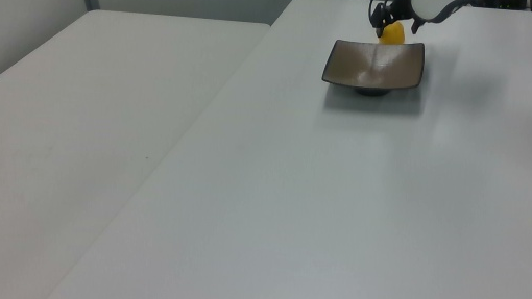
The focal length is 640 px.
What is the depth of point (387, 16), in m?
1.534
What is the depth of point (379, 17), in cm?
150.9
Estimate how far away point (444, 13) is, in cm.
126.8
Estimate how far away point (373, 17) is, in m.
1.538
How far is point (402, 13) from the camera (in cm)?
150.6
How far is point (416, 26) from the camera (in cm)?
157.4
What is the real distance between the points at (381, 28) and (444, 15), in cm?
29.6
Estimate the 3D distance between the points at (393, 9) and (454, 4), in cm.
27.0
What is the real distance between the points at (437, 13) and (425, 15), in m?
0.028
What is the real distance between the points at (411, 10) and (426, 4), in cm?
19.9
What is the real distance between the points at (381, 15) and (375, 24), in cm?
3.5
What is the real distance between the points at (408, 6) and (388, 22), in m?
0.079
